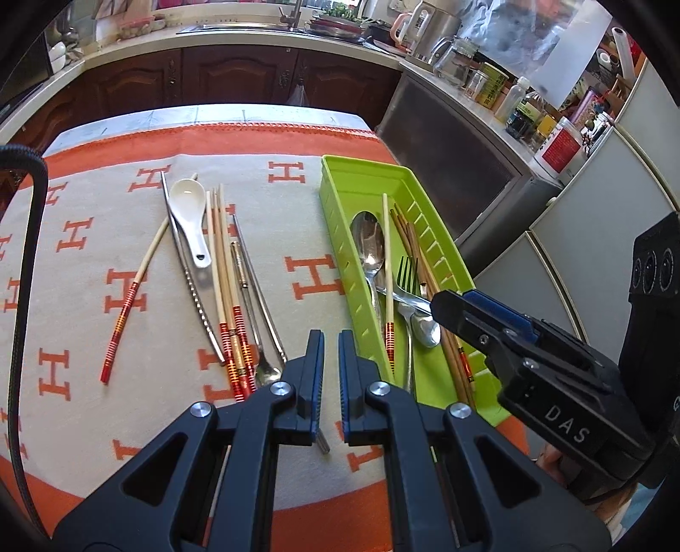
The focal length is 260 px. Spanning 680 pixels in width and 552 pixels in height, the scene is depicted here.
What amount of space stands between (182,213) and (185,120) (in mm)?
243

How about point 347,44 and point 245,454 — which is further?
point 347,44

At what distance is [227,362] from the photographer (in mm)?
170

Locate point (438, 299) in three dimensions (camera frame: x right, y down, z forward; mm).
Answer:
(57, 19, 133)

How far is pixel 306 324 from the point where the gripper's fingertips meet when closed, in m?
0.082

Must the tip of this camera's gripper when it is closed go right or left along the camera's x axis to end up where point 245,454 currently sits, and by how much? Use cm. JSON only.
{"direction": "left", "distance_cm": 2.2}

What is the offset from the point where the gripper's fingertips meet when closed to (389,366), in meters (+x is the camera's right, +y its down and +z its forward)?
(0.036, 0.031, 0.028)

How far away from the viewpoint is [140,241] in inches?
7.95

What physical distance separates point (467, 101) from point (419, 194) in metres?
0.592

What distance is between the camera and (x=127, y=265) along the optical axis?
18.5 cm

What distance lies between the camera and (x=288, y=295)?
21.9cm

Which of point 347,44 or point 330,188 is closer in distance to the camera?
point 330,188

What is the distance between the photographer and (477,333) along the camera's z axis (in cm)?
10.9

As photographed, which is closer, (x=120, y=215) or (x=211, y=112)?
(x=120, y=215)

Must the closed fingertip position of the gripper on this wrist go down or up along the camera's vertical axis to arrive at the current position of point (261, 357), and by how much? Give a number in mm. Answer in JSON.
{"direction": "down", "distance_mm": 33}

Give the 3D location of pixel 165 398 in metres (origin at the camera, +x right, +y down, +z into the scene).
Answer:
(-0.122, 0.096, 0.142)

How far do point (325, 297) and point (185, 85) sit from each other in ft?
2.704

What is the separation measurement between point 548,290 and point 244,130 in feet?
2.136

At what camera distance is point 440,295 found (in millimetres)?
132

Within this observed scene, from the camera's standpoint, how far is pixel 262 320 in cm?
20.1

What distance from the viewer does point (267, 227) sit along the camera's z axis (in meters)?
0.254

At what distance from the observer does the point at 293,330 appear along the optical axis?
20.3 cm

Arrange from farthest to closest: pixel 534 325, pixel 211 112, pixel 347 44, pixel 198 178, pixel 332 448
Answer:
pixel 347 44 → pixel 211 112 → pixel 198 178 → pixel 332 448 → pixel 534 325

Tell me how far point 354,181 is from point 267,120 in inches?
8.42

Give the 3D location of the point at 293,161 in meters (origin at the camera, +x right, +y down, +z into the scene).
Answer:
(-0.053, -0.139, 0.327)

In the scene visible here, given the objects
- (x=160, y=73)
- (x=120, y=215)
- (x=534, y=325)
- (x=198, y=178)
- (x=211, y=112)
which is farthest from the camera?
(x=160, y=73)

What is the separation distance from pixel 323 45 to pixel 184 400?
36.44 inches
